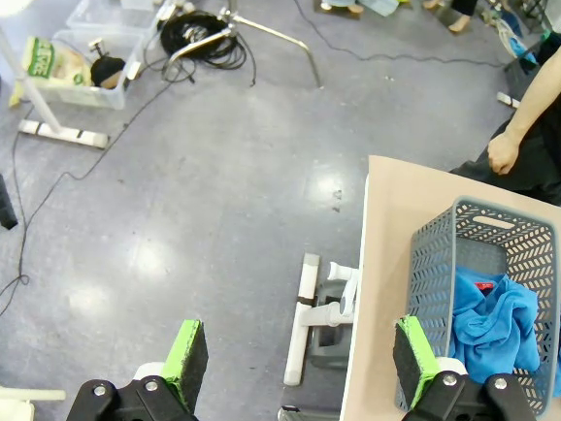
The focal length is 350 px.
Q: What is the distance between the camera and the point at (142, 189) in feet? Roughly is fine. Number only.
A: 4
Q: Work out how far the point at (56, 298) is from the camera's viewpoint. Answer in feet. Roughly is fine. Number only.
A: 4
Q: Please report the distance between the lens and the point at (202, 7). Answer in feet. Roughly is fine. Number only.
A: 6
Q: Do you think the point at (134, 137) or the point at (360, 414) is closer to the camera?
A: point at (360, 414)
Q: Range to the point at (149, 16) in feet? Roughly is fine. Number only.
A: 5
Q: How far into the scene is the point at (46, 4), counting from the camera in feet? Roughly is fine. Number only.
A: 6
